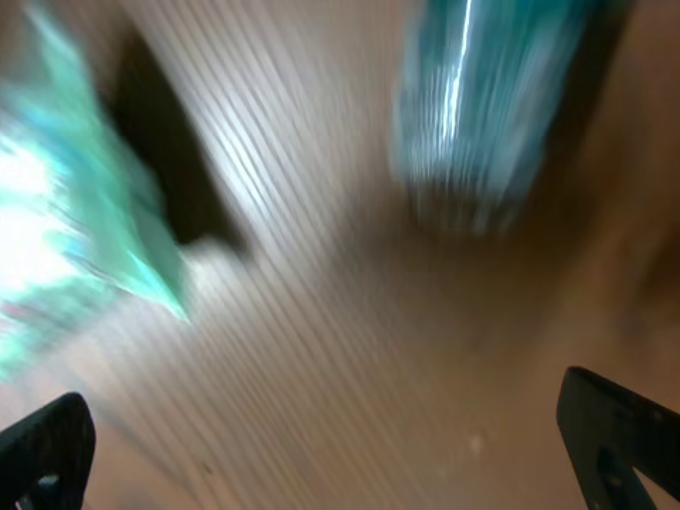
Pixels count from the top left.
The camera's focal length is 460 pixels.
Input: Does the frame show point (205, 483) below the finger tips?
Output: Yes.
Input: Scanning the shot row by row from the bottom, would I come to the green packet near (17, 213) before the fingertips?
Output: No.
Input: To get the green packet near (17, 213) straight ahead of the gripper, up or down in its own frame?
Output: Up.
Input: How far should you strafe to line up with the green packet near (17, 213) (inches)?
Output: Left by 3.1 inches.
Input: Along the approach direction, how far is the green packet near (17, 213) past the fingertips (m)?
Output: 0.045 meters.
